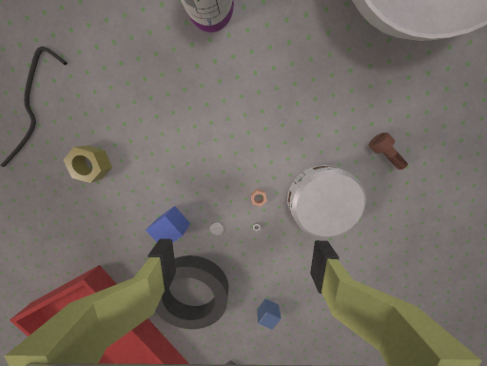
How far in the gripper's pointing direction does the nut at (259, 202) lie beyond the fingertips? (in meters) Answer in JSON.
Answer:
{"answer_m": 0.131}
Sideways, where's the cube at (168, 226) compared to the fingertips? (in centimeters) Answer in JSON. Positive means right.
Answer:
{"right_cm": -9.1}
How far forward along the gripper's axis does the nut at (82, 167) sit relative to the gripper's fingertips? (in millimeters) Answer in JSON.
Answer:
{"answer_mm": 135}
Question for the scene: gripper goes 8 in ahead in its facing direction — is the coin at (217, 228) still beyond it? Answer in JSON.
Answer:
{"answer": false}
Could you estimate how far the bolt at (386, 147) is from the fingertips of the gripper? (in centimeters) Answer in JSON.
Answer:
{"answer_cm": 20.3}
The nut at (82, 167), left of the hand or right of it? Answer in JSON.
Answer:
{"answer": "left"}
